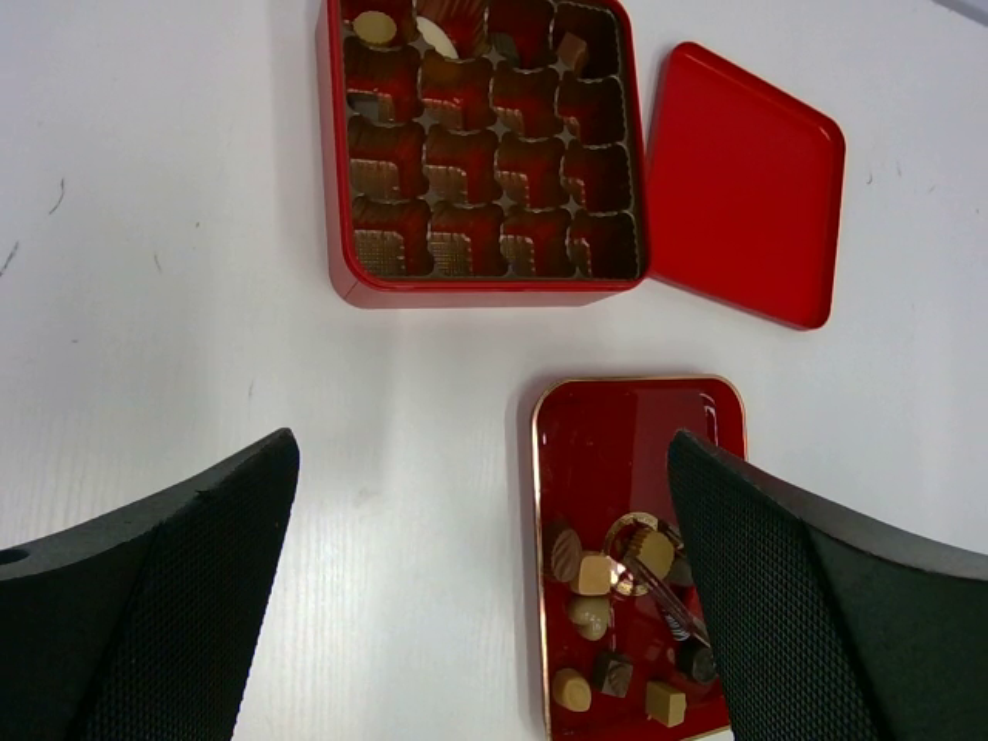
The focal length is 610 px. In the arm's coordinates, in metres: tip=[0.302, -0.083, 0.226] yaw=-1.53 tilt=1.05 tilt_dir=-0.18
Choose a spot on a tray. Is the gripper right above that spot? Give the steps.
Tray: pixel (618, 425)
Spot straight below the gripper: (347, 451)
Error right in the image ≈ 0.177 m
Error up in the image ≈ 0.019 m
Image right, in the arm's axes = (cos(yaw), sin(yaw)) = (cos(-1.53), sin(-1.53)) = (0.041, -0.999)
Image up, in the arm's axes = (-sin(yaw), cos(yaw)) = (0.999, 0.041)
Move = error right × image right + error up × image up = 0.177 × (0.041, -0.999) + 0.019 × (0.999, 0.041) = (0.026, -0.176) m
Target = tip + move = (0.302, -0.083) + (0.026, -0.176) = (0.328, -0.259) m
Distance to move = √(0.026² + (-0.176)²) = 0.178 m
Lined up (within 0.02 m)? 0.178 ≥ 0.02, so no
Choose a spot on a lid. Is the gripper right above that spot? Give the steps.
Lid: pixel (741, 186)
Spot straight below the gripper: (347, 451)
Error right in the image ≈ 0.291 m
Error up in the image ≈ 0.205 m
Image right, in the arm's axes = (cos(yaw), sin(yaw)) = (cos(-1.53), sin(-1.53)) = (0.041, -0.999)
Image up, in the arm's axes = (-sin(yaw), cos(yaw)) = (0.999, 0.041)
Move = error right × image right + error up × image up = 0.291 × (0.041, -0.999) + 0.205 × (0.999, 0.041) = (0.217, -0.282) m
Target = tip + move = (0.302, -0.083) + (0.217, -0.282) = (0.519, -0.365) m
Distance to move = √(0.217² + (-0.282)²) = 0.356 m
Lined up (within 0.02 m)? 0.356 ≥ 0.02, so no
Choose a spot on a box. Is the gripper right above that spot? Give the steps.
Box: pixel (332, 201)
Spot straight below the gripper: (347, 451)
Error right in the image ≈ -0.019 m
Error up in the image ≈ 0.130 m
Image right, in the arm's axes = (cos(yaw), sin(yaw)) = (cos(-1.53), sin(-1.53)) = (0.041, -0.999)
Image up, in the arm's axes = (-sin(yaw), cos(yaw)) = (0.999, 0.041)
Move = error right × image right + error up × image up = -0.019 × (0.041, -0.999) + 0.130 × (0.999, 0.041) = (0.129, 0.024) m
Target = tip + move = (0.302, -0.083) + (0.129, 0.024) = (0.431, -0.059) m
Distance to move = √(0.129² + 0.024²) = 0.131 m
Lined up (within 0.02 m)? 0.131 ≥ 0.02, so no
